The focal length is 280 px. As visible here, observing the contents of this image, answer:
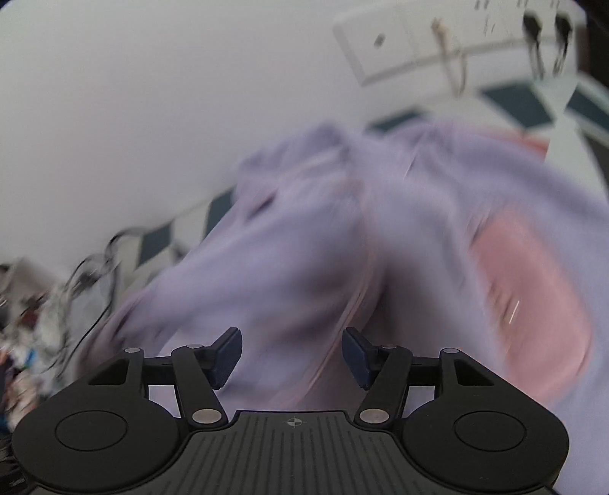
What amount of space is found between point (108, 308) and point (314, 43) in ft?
1.74

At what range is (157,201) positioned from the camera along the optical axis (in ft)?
1.53

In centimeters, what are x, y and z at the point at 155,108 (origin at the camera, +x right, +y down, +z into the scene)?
(-19.3, -22.5, 32.9)

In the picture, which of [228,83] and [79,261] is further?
[79,261]

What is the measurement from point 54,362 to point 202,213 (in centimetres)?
55.0

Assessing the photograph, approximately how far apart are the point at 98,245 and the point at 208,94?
41.4 cm

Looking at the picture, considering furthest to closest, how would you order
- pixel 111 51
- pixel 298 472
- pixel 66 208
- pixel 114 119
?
pixel 66 208 > pixel 114 119 > pixel 111 51 > pixel 298 472

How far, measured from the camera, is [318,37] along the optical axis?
0.27 m

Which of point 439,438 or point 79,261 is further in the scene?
point 79,261

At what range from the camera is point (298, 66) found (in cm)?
30.5

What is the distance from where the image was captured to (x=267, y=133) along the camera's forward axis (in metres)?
0.39

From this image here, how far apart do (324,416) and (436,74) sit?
44.0 centimetres

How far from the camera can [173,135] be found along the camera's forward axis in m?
0.37

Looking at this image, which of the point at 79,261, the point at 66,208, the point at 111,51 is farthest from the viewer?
the point at 79,261

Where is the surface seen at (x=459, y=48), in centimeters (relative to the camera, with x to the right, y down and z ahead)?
(23.8, -30.7, 26.1)

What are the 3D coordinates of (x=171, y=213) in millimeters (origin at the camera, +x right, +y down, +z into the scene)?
(-221, -98, 489)

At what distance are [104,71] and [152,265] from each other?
0.32 m

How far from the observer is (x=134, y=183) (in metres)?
0.43

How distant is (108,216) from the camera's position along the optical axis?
1.555 ft

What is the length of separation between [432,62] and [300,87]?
0.20m

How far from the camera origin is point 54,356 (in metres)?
0.51

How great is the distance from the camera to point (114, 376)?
0.239 ft

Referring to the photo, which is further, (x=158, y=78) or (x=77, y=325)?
(x=77, y=325)
